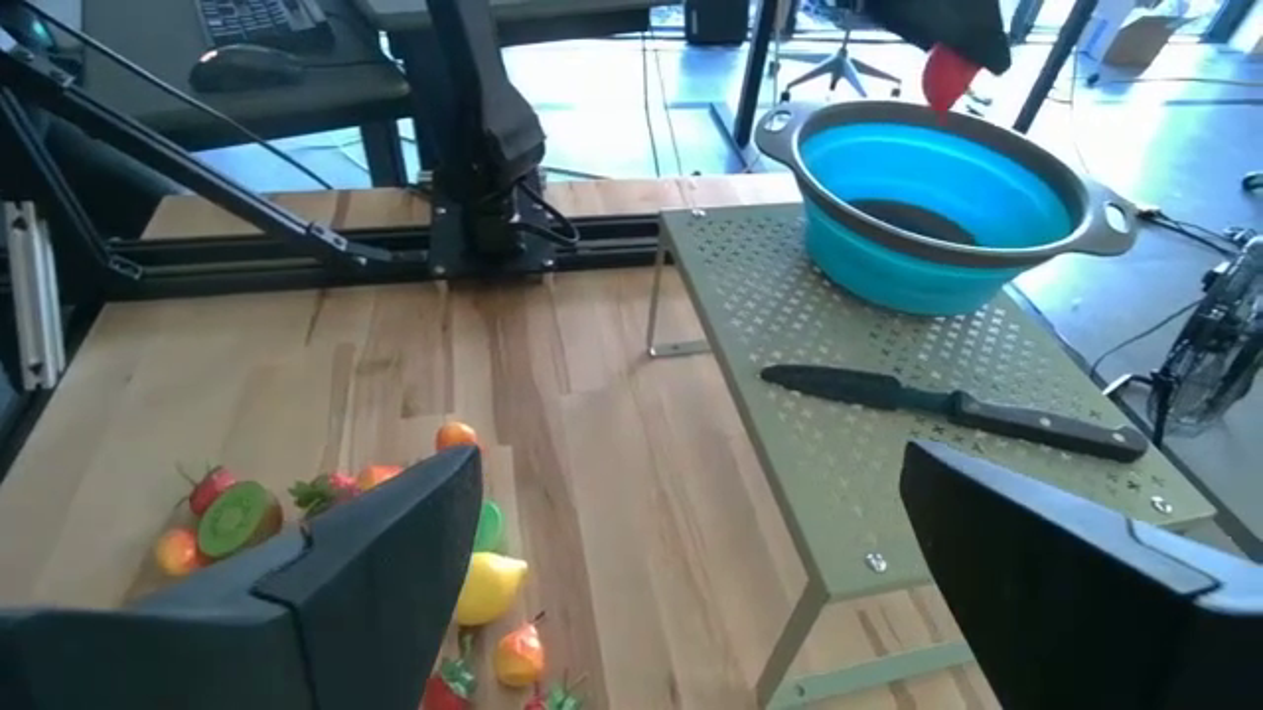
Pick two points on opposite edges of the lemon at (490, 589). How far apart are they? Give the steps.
Physical size ≈ 4.1 cm
Edges: (480, 623), (500, 557)
Size in the image = √((500 − 480)² + (623 − 557)²) = 69 px
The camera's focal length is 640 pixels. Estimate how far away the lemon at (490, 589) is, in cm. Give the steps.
Depth = focal length × physical size ÷ size in the image = 640 × 4.1 ÷ 69 = 38.0 cm
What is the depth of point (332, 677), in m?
0.06
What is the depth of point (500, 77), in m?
0.55
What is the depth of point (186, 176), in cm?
53.1
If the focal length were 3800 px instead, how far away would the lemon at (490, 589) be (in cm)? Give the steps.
Depth = focal length × physical size ÷ size in the image = 3800 × 4.1 ÷ 69 = 225.8 cm
